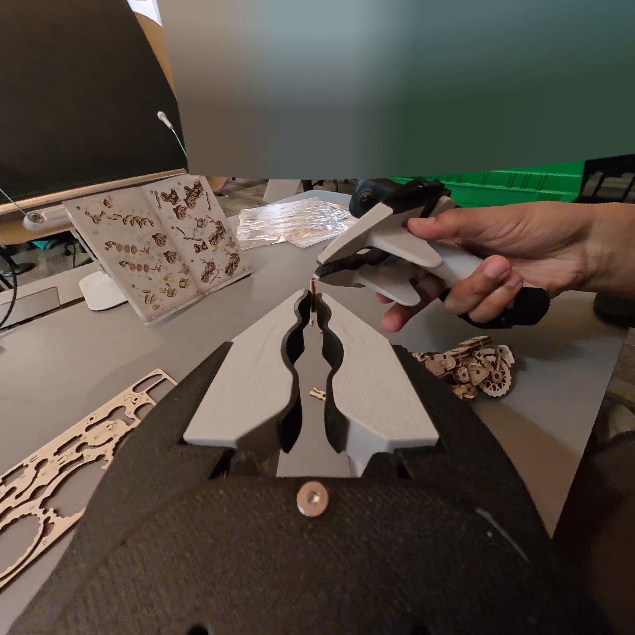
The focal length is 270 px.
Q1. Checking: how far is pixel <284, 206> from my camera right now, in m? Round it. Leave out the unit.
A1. 0.73

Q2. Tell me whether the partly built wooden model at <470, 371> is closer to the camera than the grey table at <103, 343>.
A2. Yes.

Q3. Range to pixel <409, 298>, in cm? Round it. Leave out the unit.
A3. 19

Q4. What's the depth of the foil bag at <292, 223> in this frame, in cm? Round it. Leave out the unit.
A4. 62

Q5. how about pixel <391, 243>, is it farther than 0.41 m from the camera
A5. No.

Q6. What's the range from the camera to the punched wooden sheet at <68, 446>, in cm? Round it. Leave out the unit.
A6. 23

